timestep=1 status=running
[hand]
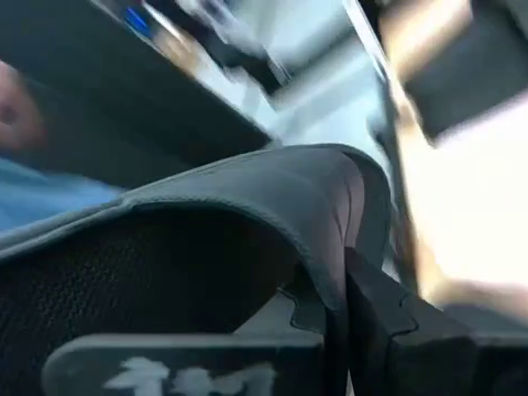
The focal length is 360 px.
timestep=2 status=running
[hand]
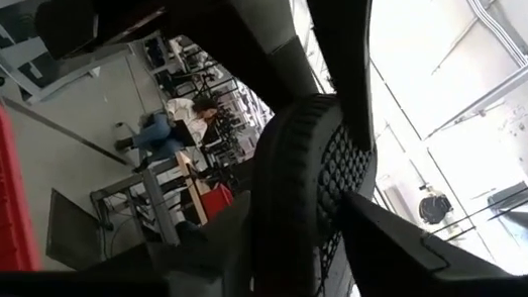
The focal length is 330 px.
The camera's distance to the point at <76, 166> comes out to 262.2 centimetres.
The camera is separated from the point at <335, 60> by 9.9 centimetres.
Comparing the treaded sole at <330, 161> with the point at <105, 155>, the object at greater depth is the point at <105, 155>.
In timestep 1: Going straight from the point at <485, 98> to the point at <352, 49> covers 29.8 centimetres.
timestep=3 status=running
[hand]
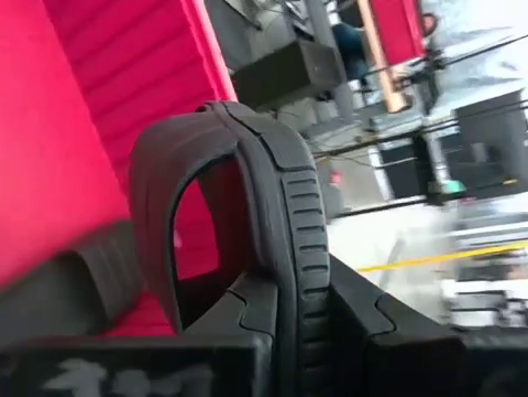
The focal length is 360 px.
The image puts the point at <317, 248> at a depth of 8.5 centimetres.
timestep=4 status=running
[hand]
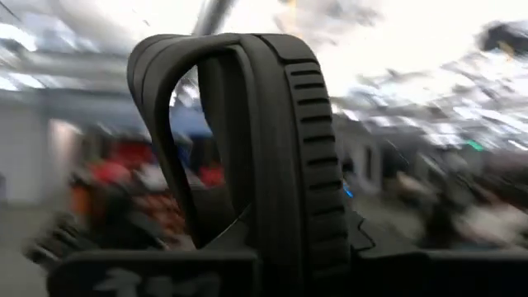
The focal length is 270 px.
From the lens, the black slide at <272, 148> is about 6.9 centimetres away.
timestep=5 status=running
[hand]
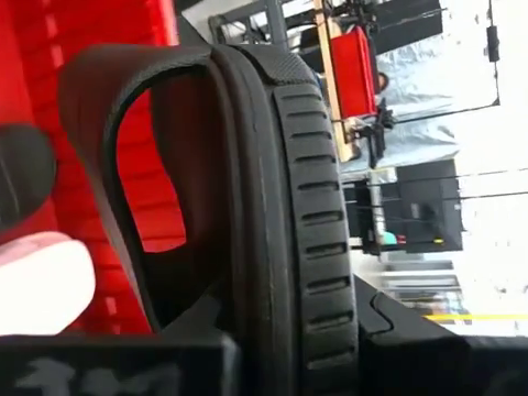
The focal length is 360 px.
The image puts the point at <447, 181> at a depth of 250.3 centimetres.
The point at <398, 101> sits 347.5 centimetres from the camera.
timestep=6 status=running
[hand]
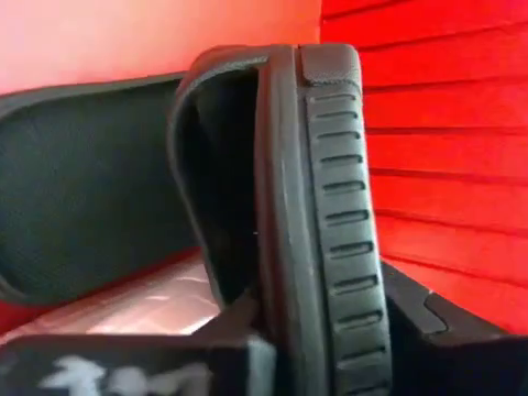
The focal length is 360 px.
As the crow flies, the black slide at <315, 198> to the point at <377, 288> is 1.9 centimetres.
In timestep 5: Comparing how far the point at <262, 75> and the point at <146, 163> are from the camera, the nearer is the point at <262, 75>.
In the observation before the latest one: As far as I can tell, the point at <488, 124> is 333.0 centimetres from the camera.
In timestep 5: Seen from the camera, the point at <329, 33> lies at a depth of 247.0 centimetres.
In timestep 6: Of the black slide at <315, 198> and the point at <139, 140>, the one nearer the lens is the black slide at <315, 198>.
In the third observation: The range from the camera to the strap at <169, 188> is 11.7 centimetres.
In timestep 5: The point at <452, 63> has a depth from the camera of 331.2 centimetres.
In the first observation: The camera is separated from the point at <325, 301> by 7.0 centimetres.
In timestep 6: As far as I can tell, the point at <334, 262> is 6.0 centimetres from the camera.
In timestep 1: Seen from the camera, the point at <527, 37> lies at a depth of 32.4 centimetres.
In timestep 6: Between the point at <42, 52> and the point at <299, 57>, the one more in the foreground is the point at <299, 57>.
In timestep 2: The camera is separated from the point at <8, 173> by 42.1 centimetres.
